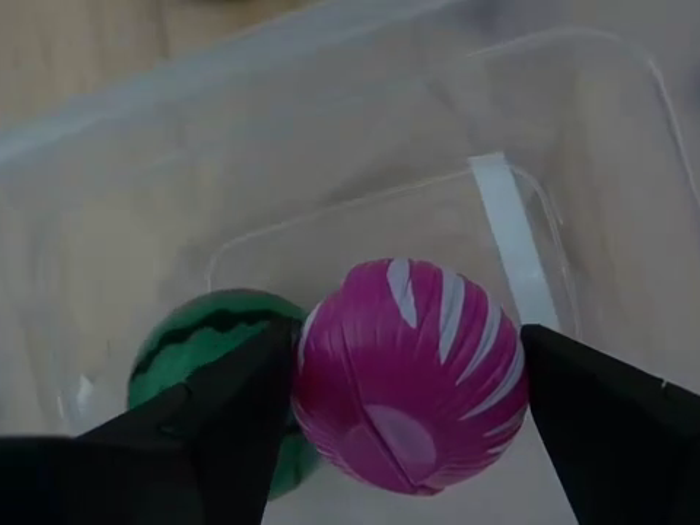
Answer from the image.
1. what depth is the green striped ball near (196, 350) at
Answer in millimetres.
120 millimetres
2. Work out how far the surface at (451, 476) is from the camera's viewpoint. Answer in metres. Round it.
0.10 metres
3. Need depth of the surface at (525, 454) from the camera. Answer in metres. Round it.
0.16 metres
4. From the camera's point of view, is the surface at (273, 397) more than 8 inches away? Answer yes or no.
no
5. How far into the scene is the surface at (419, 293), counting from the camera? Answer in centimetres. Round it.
10 centimetres
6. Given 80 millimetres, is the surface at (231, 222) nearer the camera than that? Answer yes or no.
no
